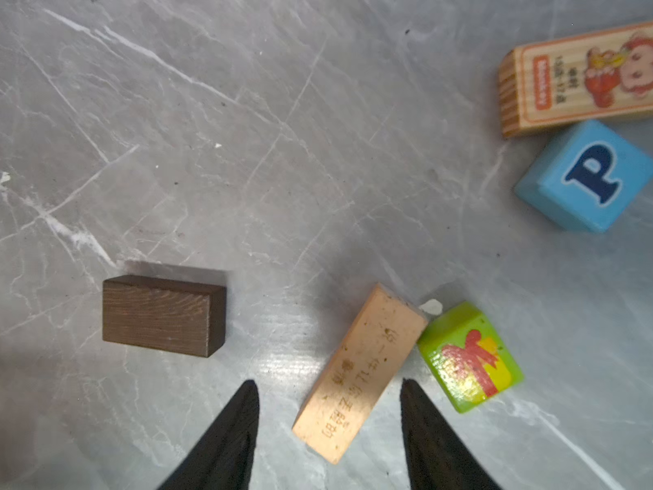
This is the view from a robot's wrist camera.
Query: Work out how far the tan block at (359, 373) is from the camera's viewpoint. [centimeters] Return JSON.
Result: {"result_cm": 12.2}
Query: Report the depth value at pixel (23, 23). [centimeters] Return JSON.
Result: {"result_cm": 15.4}
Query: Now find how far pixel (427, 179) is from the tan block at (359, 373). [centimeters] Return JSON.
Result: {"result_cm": 8.7}
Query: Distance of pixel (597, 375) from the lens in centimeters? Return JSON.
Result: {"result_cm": 11.8}
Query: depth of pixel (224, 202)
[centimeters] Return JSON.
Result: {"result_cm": 14.1}
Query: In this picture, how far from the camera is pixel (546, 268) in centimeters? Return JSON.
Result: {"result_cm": 11.8}
